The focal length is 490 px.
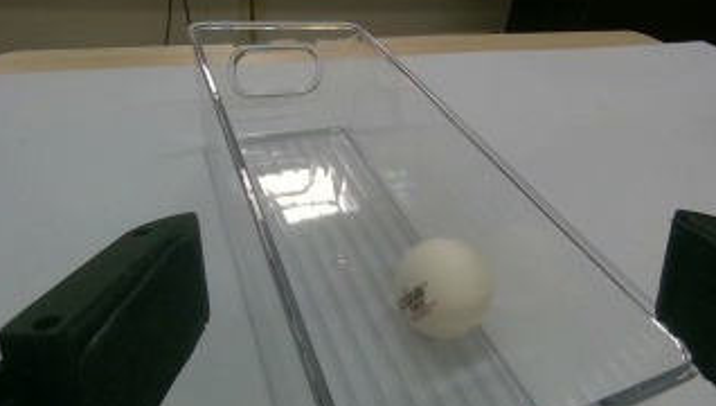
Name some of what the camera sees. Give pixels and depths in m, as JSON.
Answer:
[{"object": "bin", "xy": [278, 75], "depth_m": 0.308}, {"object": "ball", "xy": [444, 287], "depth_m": 0.184}]

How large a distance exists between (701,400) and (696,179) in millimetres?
203

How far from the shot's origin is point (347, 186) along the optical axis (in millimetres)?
285

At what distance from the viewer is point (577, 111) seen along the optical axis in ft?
1.327

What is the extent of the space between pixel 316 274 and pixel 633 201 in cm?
21.4

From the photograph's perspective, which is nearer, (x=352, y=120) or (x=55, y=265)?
(x=55, y=265)

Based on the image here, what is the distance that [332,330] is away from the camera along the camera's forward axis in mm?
206

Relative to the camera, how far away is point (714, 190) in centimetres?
32.9

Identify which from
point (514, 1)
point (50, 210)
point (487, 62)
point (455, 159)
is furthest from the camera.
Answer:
point (514, 1)

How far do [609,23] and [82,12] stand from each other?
137.9cm

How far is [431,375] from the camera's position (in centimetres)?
19.3

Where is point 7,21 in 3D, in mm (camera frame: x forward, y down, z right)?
(1235, -449, -865)

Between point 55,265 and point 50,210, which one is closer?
point 55,265

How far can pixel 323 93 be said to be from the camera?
1.049 feet

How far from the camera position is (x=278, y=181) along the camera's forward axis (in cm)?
28.2

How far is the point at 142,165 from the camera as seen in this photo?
0.919 ft

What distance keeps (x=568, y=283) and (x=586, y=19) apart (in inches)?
54.64

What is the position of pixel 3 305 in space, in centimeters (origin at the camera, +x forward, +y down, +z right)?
(20.0, 4.1, -14.1)
